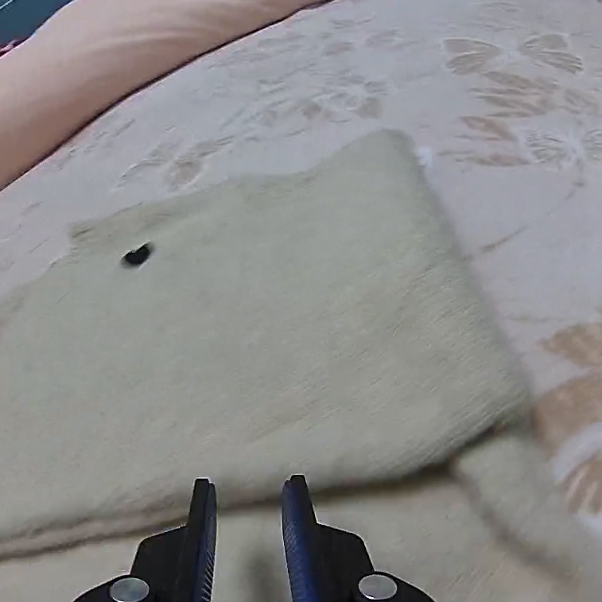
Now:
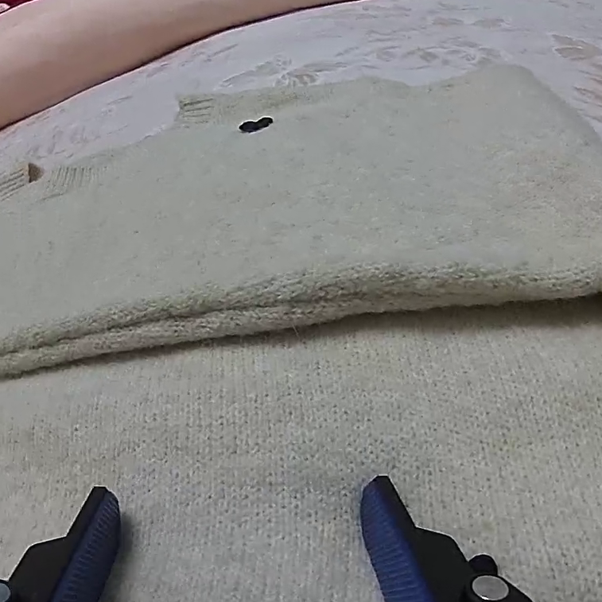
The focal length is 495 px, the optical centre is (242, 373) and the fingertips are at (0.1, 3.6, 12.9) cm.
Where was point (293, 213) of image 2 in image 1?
[155, 395]
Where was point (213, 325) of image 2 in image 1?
[95, 531]
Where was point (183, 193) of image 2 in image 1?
[74, 362]
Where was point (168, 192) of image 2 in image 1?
[58, 361]
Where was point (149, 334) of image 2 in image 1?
[51, 539]
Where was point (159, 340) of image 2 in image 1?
[60, 543]
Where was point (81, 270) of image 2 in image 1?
[3, 459]
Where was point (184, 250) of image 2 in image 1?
[75, 441]
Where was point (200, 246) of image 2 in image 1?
[86, 435]
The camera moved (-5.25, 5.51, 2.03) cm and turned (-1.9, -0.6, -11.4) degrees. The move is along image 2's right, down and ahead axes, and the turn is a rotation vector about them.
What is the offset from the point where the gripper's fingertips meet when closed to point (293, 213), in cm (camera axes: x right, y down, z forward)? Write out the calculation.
In image 1: (155, 395)
Lens distortion: small
Without the rotation = (155, 395) rotated by (1.9, 0.6, 11.4) degrees = (159, 362)
Disparity in y = 362 - 213 = 149 px
Pixels from centre = 362 - 373 = -11 px
Depth = (focal length * move down - pixels from centre * move ahead) / disparity = (495 * 5.51 - (-11) * 2.03) / 149 = (2727.45 - (-22.33)) / 149 = 2749.78 / 149 = 18.5 cm
Right of the camera ~ 2.0 cm
Down from the camera ~ -6.3 cm
From the fingertips = (right, down, depth) - fingertips = (2.0, -6.3, 18.5) - (0.1, 3.6, 12.9) = (1.9, -9.9, 5.6) cm
Between the fingers? no
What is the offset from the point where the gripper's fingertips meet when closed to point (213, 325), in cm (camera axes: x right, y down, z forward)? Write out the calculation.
In image 1: (95, 531)
Lens distortion: large, but it has little effect on this depth
Without the rotation = (95, 531) rotated by (1.9, 0.6, 11.4) degrees = (76, 482)
Disparity in y = 482 - 325 = 157 px
Pixels from centre = 482 - 373 = 109 px
Depth = (focal length * move down - pixels from centre * move ahead) / disparity = (495 * 5.51 - 109 * 2.03) / 157 = (2727.45 - 221.27) / 157 = 2506.18 / 157 = 16.0 cm
Right of the camera = (x - centre x) * depth / focal length = (213 - 242) * 16.0 / 495 = -0.9 cm
Down from the camera = (y - centre y) * depth / focal length = (325 - 373) * 16.0 / 495 = -1.6 cm
From the fingertips = (right, down, depth) - fingertips = (-0.9, -1.6, 16.0) - (0.1, 3.6, 12.9) = (-1.0, -5.2, 3.1) cm
Between the fingers? no
